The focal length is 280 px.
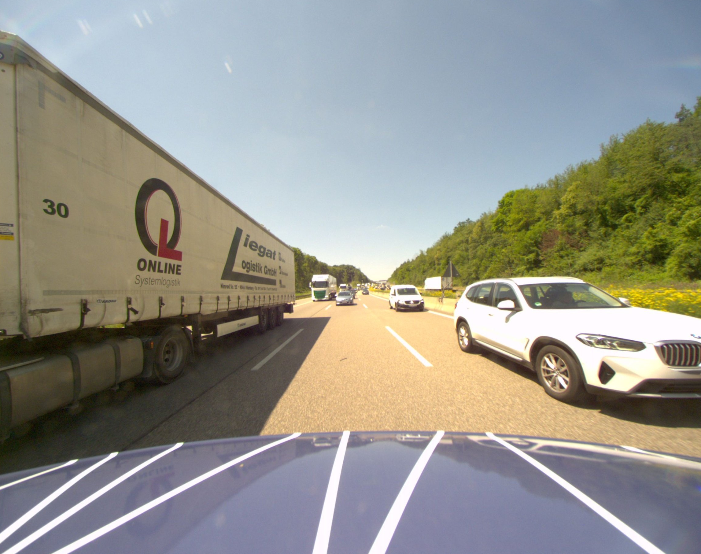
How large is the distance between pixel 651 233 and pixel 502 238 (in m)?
37.5

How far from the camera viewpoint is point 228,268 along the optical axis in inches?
281

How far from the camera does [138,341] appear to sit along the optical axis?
4.54 m

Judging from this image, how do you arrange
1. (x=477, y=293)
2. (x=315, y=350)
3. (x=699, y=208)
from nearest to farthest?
(x=477, y=293), (x=315, y=350), (x=699, y=208)

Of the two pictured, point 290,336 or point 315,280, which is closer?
point 290,336

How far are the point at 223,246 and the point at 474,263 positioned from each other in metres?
77.9

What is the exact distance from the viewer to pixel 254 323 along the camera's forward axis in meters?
9.22

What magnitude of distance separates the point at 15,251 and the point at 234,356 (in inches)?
207

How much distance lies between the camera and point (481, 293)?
6.08m

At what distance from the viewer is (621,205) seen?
48.0 m

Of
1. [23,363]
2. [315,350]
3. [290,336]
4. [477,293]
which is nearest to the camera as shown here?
[23,363]

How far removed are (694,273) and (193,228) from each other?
4159cm

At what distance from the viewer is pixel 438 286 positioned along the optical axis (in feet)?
223

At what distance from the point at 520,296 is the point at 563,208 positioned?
201 ft

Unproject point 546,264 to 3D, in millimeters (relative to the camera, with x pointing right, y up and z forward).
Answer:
(32689, 1904, 47372)

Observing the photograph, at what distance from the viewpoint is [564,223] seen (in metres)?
53.0

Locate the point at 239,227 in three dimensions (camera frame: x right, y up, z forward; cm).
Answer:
(-324, 141, 810)

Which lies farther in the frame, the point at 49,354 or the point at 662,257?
the point at 662,257

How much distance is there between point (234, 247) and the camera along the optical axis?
25.0 ft

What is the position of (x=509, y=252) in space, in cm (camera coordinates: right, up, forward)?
(3514, 515, 6285)

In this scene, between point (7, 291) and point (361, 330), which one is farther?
point (361, 330)

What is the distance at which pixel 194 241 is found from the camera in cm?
565

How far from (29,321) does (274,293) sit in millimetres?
8923
